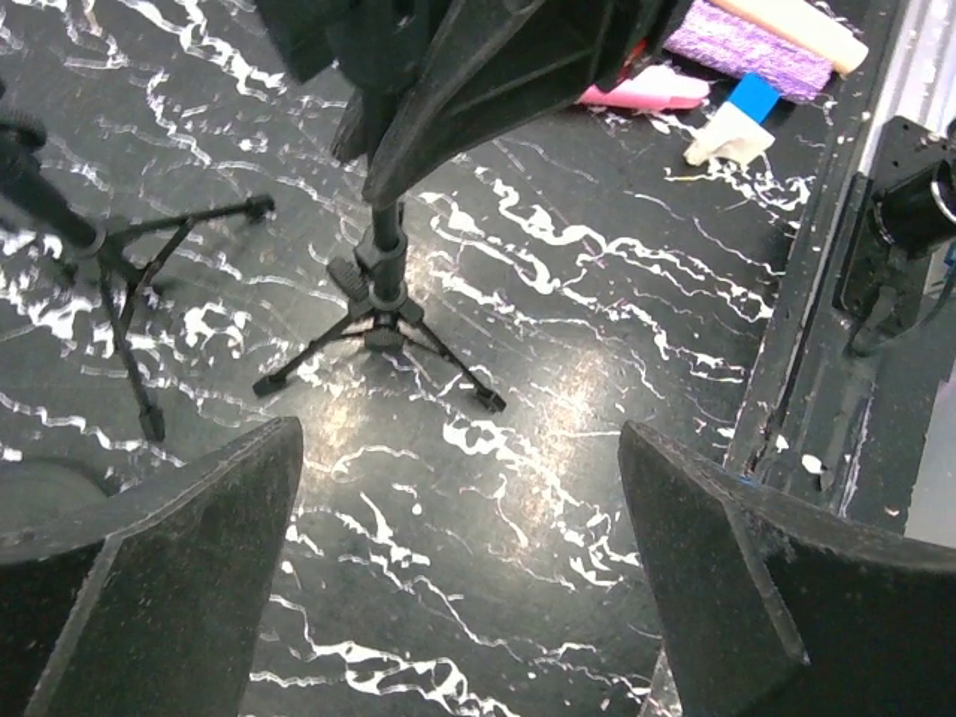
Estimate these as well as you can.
Can you confirm the tripod stand @ column 97, row 245 lies to the right of the end effector?
No
how far till the fingertips are even with the tripod stand @ column 97, row 245
I need it in millimeters. Reply in plain English.
164 mm ahead.
